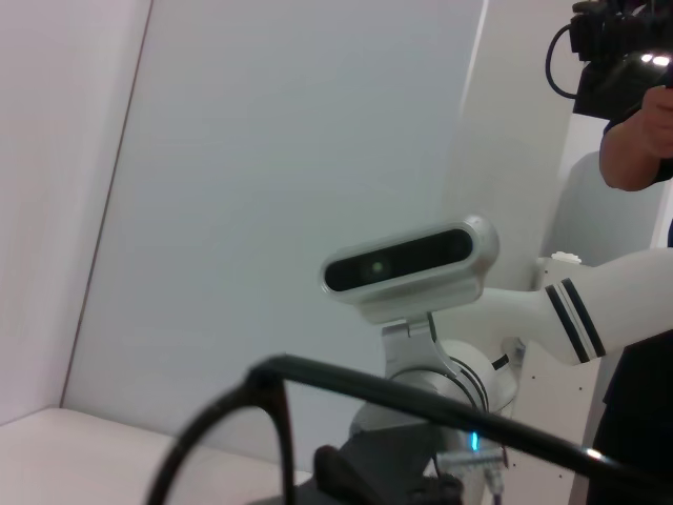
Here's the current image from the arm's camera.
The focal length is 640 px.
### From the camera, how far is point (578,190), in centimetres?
276.6

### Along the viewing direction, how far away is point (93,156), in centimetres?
74.2

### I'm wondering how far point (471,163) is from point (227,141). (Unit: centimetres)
106.1

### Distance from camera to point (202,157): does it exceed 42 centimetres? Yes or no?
yes

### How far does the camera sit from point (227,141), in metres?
0.782

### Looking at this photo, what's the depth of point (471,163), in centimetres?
171.1

